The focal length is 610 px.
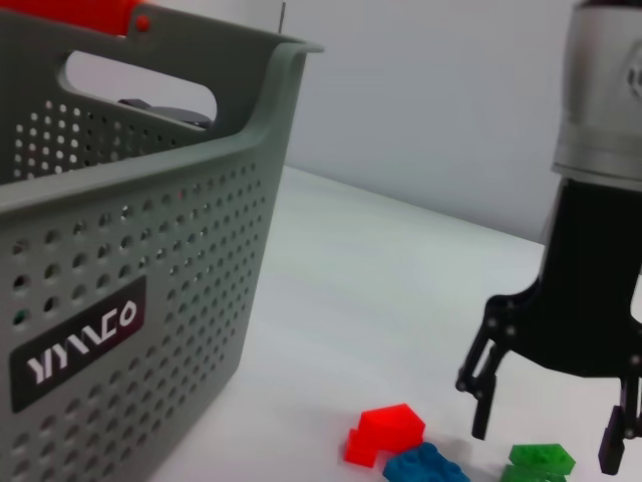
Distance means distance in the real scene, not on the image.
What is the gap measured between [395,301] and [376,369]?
0.114m

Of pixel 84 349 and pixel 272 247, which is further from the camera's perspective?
pixel 272 247

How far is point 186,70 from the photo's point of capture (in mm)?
361

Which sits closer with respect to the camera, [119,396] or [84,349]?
[84,349]

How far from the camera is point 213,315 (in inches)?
11.07

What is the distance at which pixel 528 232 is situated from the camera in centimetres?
81.1

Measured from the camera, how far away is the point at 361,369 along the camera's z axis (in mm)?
405

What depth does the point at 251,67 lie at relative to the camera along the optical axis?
344 mm

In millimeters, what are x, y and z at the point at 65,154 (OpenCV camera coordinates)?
(-163, -60, 403)

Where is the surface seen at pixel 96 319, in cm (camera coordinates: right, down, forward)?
(-6.8, 2.3, 19.2)

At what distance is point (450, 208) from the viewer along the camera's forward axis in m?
0.827

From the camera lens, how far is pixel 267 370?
383 mm

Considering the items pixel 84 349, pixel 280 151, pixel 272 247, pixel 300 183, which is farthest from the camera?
pixel 300 183

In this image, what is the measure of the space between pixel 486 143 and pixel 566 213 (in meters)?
0.536

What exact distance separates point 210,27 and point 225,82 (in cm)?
3.1

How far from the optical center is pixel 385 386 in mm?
392

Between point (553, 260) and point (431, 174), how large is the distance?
0.545 metres
